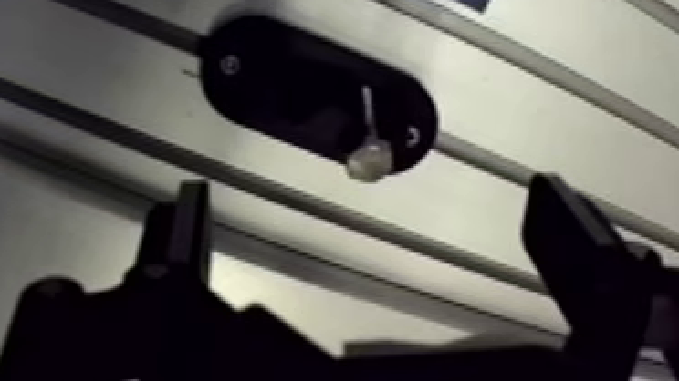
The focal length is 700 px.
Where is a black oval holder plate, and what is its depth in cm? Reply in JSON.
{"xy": [283, 81], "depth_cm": 28.3}
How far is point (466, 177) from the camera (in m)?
0.309
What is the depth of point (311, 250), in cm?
32.2
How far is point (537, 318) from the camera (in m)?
0.340
